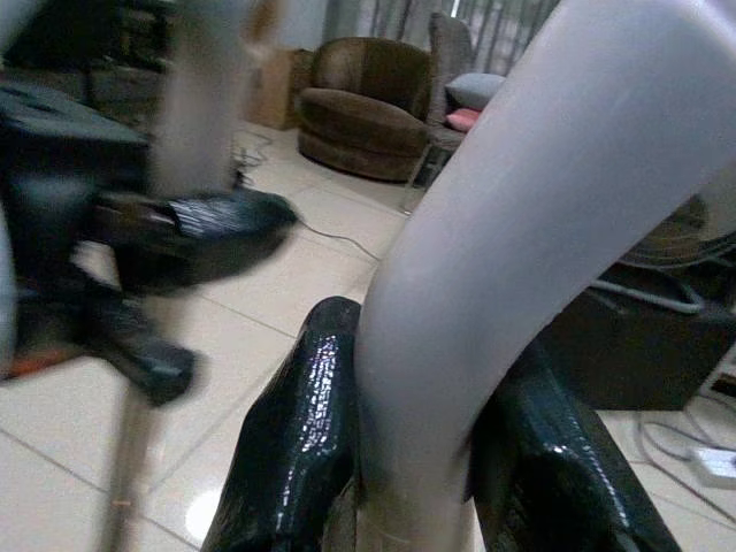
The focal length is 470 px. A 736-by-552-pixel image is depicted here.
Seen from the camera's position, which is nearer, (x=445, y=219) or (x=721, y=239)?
(x=445, y=219)

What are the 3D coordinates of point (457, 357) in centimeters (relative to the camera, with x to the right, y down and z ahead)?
(1.2, 1.1, 6.1)

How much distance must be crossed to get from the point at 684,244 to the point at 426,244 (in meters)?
1.078

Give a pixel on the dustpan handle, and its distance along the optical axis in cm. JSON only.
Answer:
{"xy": [493, 265], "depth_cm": 5.7}

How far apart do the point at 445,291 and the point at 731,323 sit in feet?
3.967

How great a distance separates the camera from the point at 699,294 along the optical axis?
1.060 meters

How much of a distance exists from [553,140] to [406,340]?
31 millimetres

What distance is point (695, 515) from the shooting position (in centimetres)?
89.4

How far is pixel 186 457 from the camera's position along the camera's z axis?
32.11 inches

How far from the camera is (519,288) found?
2.25 inches

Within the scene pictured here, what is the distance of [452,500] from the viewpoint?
74 millimetres

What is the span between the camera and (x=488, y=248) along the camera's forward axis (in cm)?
5.7

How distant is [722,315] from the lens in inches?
38.85

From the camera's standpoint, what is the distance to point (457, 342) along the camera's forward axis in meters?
0.060

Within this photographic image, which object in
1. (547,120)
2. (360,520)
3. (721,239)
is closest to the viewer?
(547,120)

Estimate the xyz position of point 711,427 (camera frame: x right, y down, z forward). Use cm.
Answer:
(78.9, 35.5, 106.8)

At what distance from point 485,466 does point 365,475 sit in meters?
0.019

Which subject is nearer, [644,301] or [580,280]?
[580,280]
